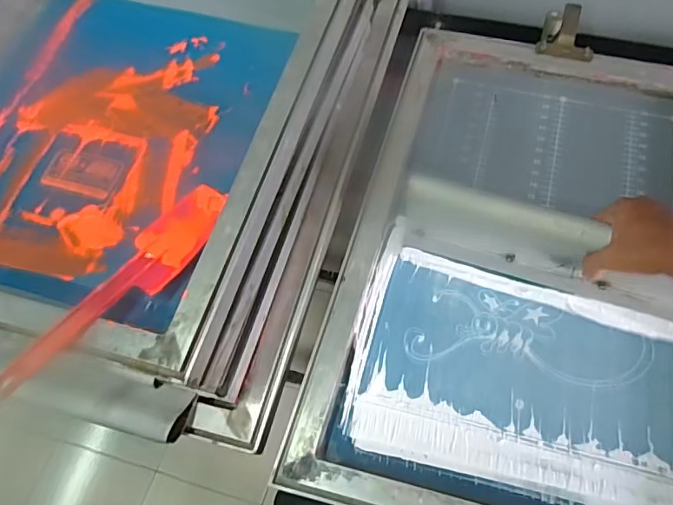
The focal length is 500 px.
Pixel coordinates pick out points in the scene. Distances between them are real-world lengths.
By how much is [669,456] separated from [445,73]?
0.566 m

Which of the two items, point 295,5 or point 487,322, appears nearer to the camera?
point 487,322

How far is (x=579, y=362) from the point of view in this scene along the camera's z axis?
1.715ft

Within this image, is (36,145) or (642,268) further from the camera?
(36,145)

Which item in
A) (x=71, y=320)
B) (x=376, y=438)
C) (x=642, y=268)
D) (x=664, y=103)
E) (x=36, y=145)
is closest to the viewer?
(x=642, y=268)

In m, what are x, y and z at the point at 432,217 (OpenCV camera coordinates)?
(0.108, -0.038, 0.540)

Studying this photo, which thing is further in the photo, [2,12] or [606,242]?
[2,12]

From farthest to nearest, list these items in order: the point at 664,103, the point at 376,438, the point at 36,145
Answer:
the point at 664,103, the point at 36,145, the point at 376,438

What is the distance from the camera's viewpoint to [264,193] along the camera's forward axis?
50.9 cm

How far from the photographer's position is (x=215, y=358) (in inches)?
18.60

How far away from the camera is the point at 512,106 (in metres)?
0.687

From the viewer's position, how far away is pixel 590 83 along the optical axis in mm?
685

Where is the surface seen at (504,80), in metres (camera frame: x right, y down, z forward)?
(0.250, -0.253, 0.705)

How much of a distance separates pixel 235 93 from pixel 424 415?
1.362ft

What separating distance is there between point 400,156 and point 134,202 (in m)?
0.323

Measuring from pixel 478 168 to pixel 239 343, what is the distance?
0.377 meters

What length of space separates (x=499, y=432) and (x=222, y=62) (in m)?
0.524

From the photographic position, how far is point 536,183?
630mm

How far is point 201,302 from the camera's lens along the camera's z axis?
461 millimetres

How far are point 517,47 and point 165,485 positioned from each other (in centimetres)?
127.2

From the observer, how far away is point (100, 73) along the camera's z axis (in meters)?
0.622

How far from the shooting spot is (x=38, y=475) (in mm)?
1404

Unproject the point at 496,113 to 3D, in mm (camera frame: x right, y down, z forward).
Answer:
(230, -198, 685)
